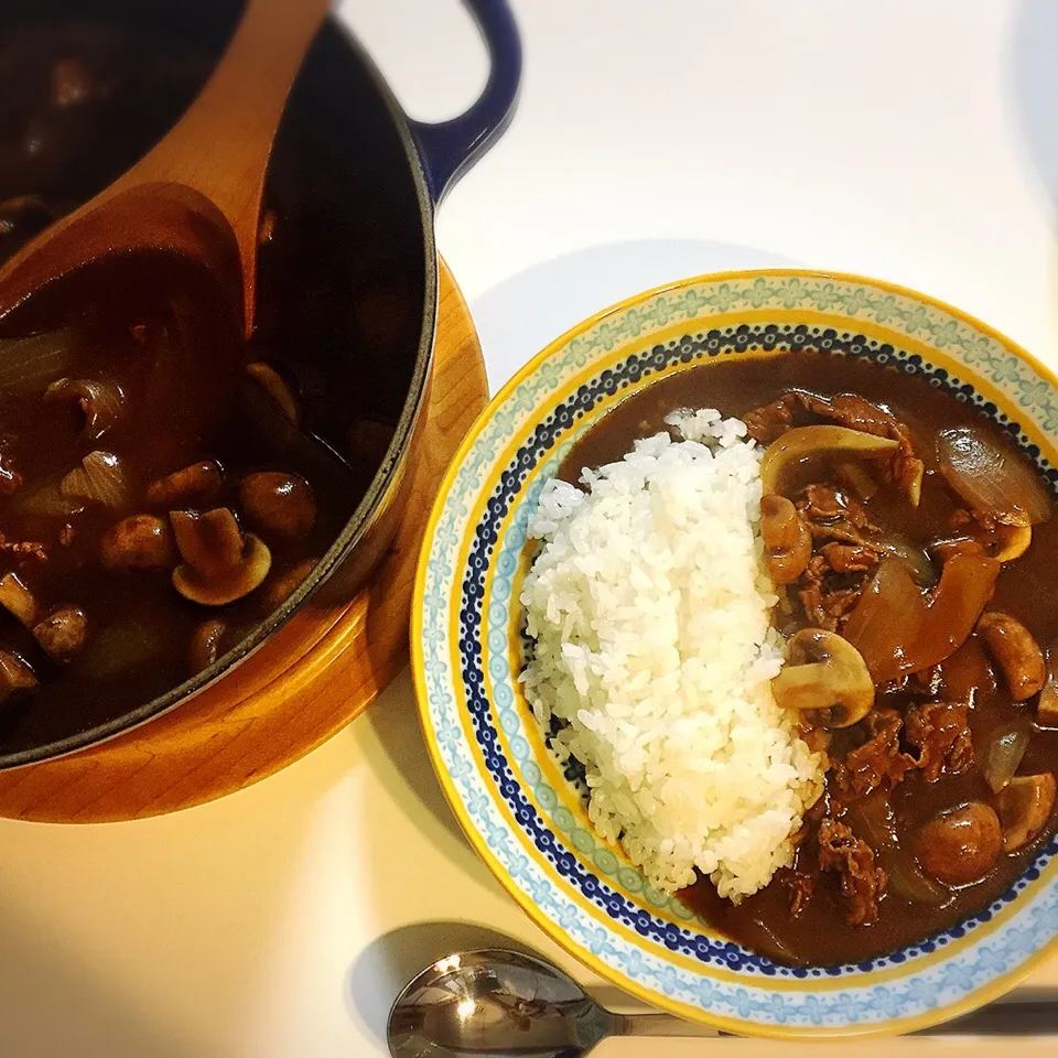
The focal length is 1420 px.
Operator: Estimate the distance that separates the spoon handle at column 661, row 1026 and the mound of rice at column 670, row 658. Report lengths in cm. Reply in plain English.
Robot: I get 11.6 cm.
Operator: distance from camera to the sliced beef at column 849, row 418 in cm? Reply in plain English.
Robot: The camera is 47.1 cm from the sliced beef at column 849, row 418.
Operator: Judging from the image, how far is the surface at column 9, row 905 from the sliced mushroom at column 819, row 446 in cm? Reply in plain English.
Robot: 30.4 cm
Operator: What's the depth of the surface at column 227, row 745 in this frame in cm? Reply in plain English.
Robot: I'd say 45.2 cm.
Operator: I'd like to know the distance between the sliced onion at column 916, row 619 and the sliced beef at column 849, row 418. Report lengths in cm. Reply in plain English.
Robot: They're about 7.1 cm apart.
Operator: The sliced onion at column 916, row 619 is less than 81 cm from camera, true?
Robot: Yes.
